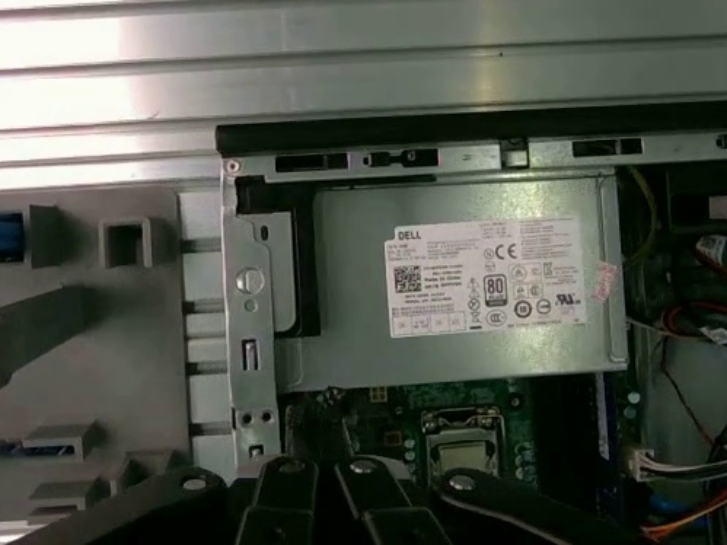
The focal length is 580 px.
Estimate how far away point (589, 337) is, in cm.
22.3
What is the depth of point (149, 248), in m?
0.332
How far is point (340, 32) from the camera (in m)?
0.382
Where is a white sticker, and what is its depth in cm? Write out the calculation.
Position in the image: (461, 276)
Endpoints: (386, 282), (582, 269)
Span in the image = sqrt((582 - 386)^2 + (282 - 269)^2) = 196 px
Physical span: about 7.7 cm
Distance = focal length * physical span / span in the image = 580 * 7.7 / 196 = 22.8 cm
